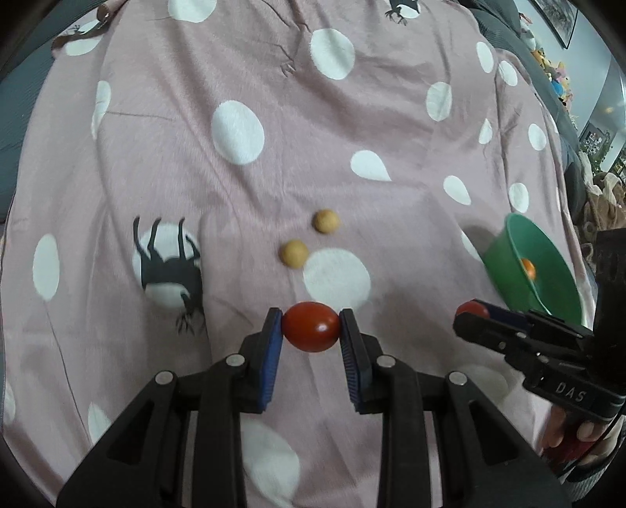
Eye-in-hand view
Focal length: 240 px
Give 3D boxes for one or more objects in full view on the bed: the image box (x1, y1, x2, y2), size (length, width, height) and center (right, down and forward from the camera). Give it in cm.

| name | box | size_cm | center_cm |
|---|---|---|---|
| small yellow ball | [280, 240, 309, 269] | [2.4, 2.2, 1.8] | [-1.8, 0.2, 23.0] |
| small yellow ball | [313, 209, 341, 234] | [2.7, 1.9, 2.2] | [1.4, -3.2, 26.1] |

